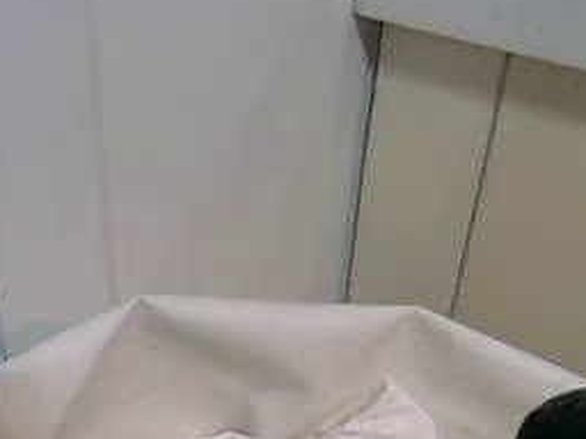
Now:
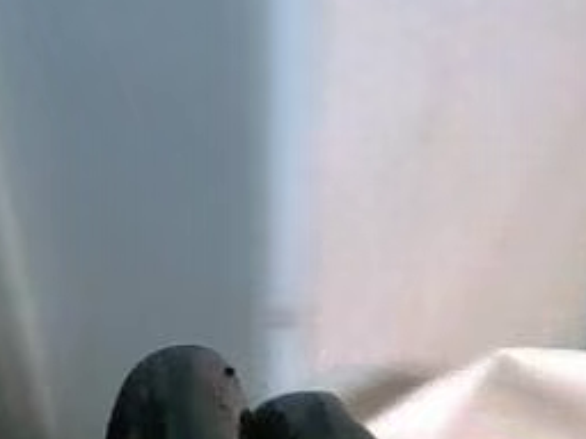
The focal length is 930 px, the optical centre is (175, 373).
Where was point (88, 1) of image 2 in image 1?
out of view
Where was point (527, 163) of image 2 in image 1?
[210, 143]
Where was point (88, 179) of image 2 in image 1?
out of view
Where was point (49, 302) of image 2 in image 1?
out of view
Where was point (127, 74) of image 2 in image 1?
out of view
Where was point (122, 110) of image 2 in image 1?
out of view
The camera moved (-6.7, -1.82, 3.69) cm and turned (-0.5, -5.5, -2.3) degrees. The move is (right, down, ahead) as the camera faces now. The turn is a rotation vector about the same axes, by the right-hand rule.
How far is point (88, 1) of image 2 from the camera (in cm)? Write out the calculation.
Match in image 1: out of view, so can't triangulate
Depth by eye ≈ 23.3 cm
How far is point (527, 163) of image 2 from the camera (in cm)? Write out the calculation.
Match in image 1: (210, 143)
Lens distortion: small
Corrected for the turn = (210, 143) rotated by (0.5, 5.5, 2.3) degrees = (310, 136)
Disparity in x = 310 − 527 = -217 px
Pixels from centre = 310 − 175 = 135 px
Depth = (focal length × move right − pixels from centre × move ahead) ÷ disparity = (930 × (-6.7) − 135 × 3.69) ÷ (-217) = (-6231 − 498.15) ÷ (-217) = -6729.15 ÷ (-217) = 31.0 cm
